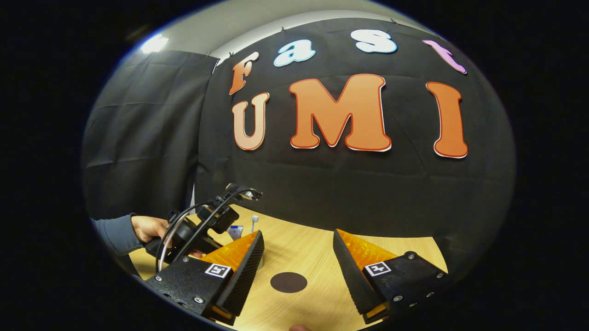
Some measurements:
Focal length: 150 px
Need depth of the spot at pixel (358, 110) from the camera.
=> The spot at pixel (358, 110) sits about 40.4 centimeters away.
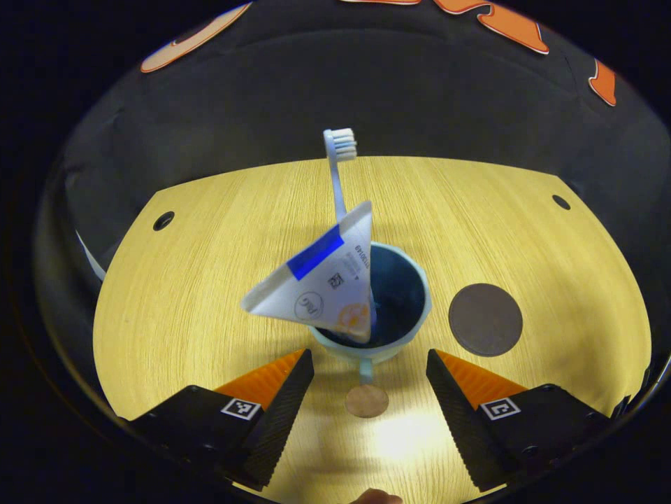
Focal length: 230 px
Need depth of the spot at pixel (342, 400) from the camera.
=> The spot at pixel (342, 400) sits about 17.4 centimeters away.
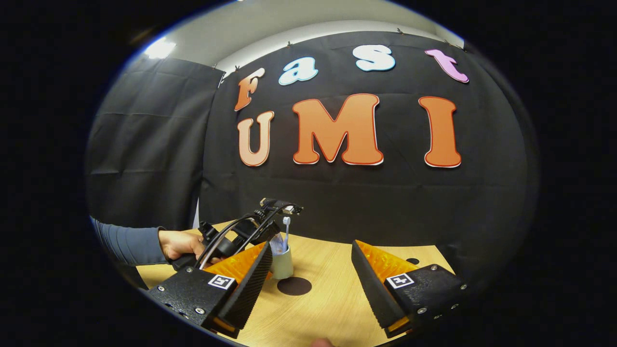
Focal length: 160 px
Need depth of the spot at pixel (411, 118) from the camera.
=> The spot at pixel (411, 118) sits about 42.6 centimeters away.
